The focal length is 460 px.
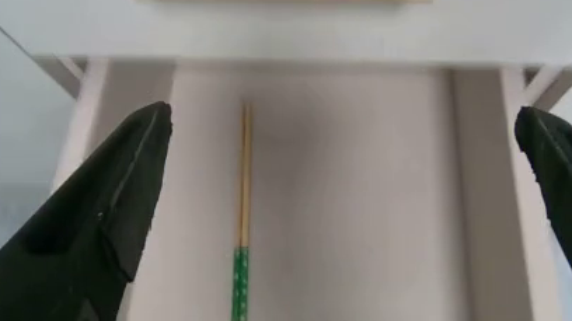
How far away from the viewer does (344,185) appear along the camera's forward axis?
0.465m

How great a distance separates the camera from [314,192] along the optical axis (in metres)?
0.466

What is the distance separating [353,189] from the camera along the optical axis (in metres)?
0.462

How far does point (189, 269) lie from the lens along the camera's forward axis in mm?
448

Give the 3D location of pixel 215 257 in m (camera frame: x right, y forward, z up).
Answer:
(-0.067, 0.451, -0.092)

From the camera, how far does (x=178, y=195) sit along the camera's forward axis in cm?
47.0

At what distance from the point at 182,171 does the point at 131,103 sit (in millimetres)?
102

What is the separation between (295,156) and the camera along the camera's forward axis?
0.478m

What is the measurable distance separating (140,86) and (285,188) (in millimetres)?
169

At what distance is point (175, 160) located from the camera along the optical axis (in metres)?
0.478

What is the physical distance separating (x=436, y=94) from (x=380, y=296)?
213 mm

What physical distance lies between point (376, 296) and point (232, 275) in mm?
136

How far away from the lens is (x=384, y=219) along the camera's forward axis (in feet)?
1.478

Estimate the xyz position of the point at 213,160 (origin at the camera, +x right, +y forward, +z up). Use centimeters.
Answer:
(-7.3, 47.8, 0.1)

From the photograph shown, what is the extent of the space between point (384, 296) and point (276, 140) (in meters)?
0.186

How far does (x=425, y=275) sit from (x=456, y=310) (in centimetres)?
4.0

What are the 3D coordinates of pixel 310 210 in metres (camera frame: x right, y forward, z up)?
(0.025, 0.460, -0.050)

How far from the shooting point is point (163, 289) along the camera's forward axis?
0.442 meters
